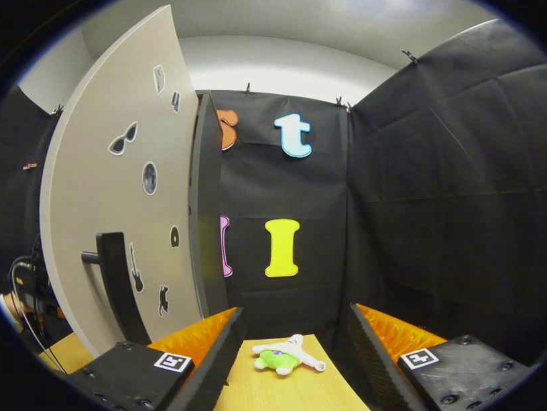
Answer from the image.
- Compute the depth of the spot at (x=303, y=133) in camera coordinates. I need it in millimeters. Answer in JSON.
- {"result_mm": 530}
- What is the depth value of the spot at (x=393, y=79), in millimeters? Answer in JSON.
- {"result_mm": 342}
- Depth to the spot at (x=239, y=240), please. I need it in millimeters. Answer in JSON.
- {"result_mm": 464}
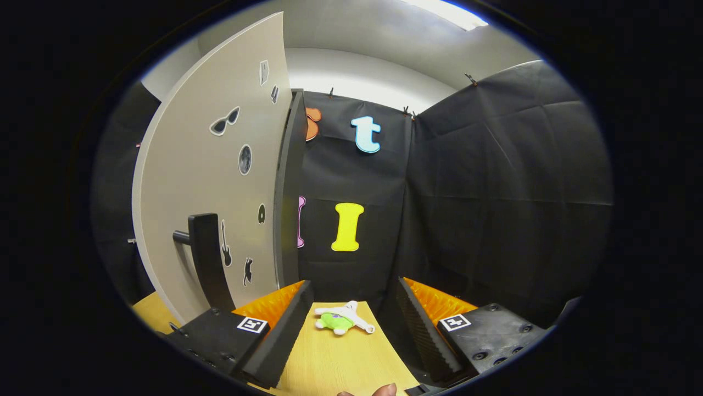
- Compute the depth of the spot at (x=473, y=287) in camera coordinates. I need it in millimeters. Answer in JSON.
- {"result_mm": 249}
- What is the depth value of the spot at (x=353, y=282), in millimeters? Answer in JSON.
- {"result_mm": 491}
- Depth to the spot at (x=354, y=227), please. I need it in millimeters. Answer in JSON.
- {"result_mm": 487}
